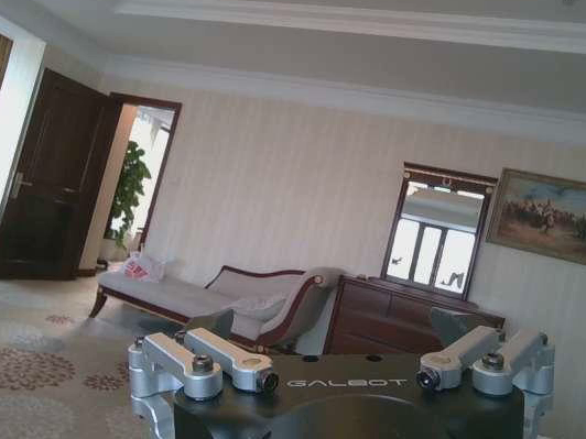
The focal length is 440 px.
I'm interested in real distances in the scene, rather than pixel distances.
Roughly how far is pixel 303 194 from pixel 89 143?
237.3 cm

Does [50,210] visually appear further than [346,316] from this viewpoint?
Yes

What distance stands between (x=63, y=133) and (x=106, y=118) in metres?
0.479

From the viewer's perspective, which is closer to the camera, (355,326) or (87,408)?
(87,408)

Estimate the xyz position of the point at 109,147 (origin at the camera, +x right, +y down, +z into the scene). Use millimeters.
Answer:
(-1974, -775, 4740)

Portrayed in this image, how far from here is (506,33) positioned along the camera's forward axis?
102.55 inches

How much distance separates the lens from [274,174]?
4062 mm

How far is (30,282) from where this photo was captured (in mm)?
4228

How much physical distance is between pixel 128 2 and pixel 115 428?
3115mm

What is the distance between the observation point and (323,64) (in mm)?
3598

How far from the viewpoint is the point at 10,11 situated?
3712 mm

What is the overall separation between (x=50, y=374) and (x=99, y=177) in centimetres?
268.0

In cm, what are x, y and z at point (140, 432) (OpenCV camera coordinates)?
(-74.1, 103.9, 213.4)

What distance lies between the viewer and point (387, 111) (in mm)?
3801

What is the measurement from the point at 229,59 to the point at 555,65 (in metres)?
2.691

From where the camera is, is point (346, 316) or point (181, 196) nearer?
point (346, 316)

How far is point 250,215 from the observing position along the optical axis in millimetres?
4095

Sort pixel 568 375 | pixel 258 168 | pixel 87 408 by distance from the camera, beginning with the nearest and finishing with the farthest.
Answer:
pixel 87 408, pixel 568 375, pixel 258 168

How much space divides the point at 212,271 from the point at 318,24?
2372 millimetres

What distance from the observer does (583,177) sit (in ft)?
10.753

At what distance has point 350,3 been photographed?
2832mm

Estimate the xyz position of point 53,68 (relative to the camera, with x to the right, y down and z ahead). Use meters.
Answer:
(-2.285, -1.444, 4.199)

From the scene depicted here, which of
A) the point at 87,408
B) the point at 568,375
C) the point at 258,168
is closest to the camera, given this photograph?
the point at 87,408
